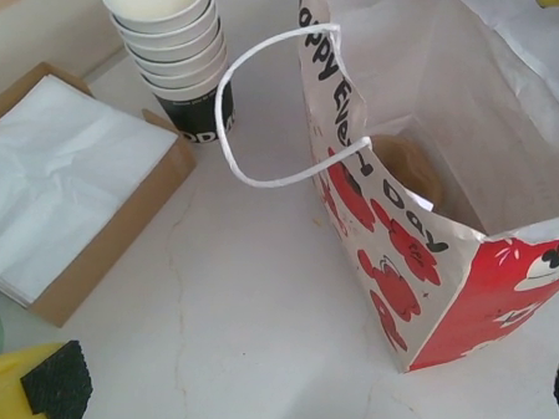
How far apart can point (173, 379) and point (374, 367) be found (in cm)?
17.1

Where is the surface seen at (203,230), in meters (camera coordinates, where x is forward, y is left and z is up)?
(0.497, 0.075, -0.021)

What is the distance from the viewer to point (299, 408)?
0.410 meters

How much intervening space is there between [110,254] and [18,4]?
0.290 m

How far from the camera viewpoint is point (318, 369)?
422 mm

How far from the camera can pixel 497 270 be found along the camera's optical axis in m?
0.214

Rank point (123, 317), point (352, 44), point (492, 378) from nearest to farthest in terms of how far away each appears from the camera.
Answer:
1. point (352, 44)
2. point (492, 378)
3. point (123, 317)

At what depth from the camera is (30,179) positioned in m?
0.492

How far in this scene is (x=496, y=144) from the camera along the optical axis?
35.0 centimetres

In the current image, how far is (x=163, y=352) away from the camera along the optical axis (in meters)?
0.444

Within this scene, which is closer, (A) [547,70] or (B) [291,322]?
(A) [547,70]

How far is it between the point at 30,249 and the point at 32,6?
27.3 centimetres

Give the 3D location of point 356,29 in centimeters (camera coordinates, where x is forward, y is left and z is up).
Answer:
(34.4, -5.6, 13.0)

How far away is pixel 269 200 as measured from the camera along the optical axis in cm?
50.5

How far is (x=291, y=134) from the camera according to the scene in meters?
0.541

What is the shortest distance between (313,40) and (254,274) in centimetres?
25.8

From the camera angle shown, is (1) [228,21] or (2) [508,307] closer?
(2) [508,307]
